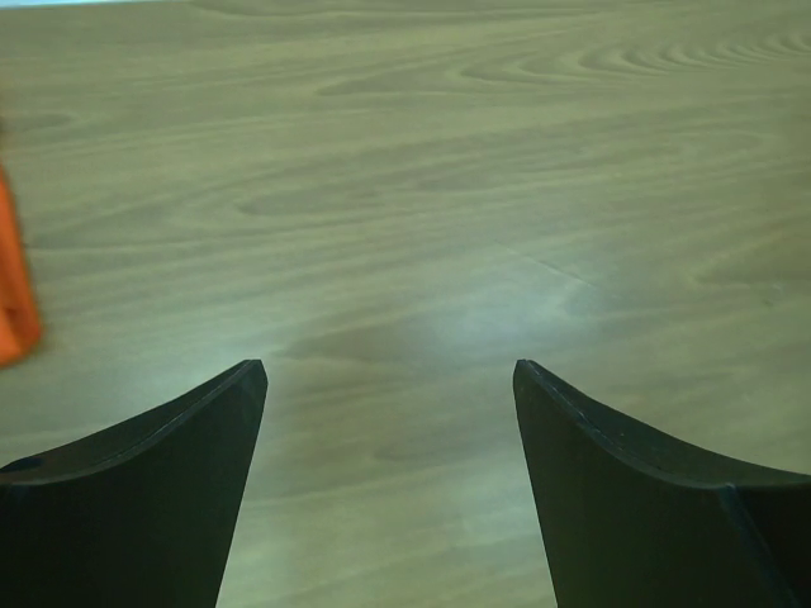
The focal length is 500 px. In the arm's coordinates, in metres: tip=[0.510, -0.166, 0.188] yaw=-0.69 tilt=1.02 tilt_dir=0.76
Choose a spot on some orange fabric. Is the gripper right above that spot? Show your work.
Orange fabric: at (20, 329)
Going straight down, the gripper lands at: (349, 375)
Error right in the picture ≈ -0.179 m
Error up in the picture ≈ 0.026 m
Picture right, in the arm's axes = (cos(yaw), sin(yaw)) = (cos(-0.69), sin(-0.69)) = (0.771, -0.637)
Picture up, in the arm's axes = (-sin(yaw), cos(yaw)) = (0.637, 0.771)
Move = error right × picture right + error up × picture up = -0.179 × (0.771, -0.637) + 0.026 × (0.637, 0.771) = (-0.121, 0.134) m
Goal = tip + move = (0.510, -0.166) + (-0.121, 0.134) = (0.389, -0.032) m
Length of the move = √((-0.121)² + 0.134²) = 0.181 m
Lined up (within 0.02 m)? 0.181 ≥ 0.02, so no
